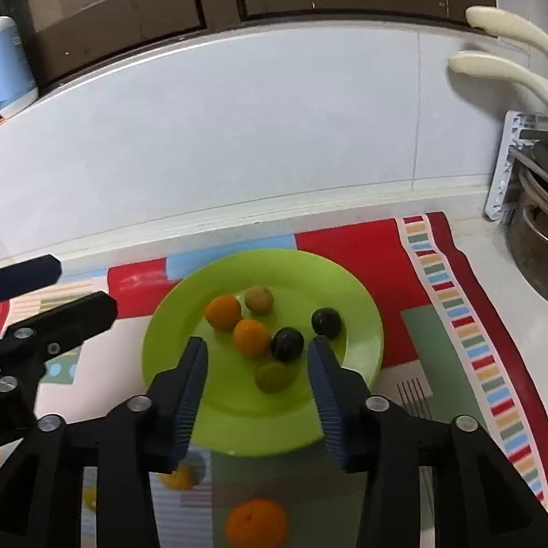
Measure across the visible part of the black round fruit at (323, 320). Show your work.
Actual size ~ 2.8 cm
Edge pixels: (311, 316), (341, 327)
Size in the image = sqrt((341 - 311)**2 + (327 - 316)**2) = 32 px
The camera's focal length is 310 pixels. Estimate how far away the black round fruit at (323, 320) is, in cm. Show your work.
Distance = focal length * actual size / size in the image = 310 * 2.8 / 32 = 27.1 cm
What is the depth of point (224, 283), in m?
0.330
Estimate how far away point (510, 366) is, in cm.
20.6
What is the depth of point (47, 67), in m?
0.266
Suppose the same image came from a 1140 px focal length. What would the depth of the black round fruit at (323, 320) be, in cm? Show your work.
Distance = focal length * actual size / size in the image = 1140 * 2.8 / 32 = 99.8 cm
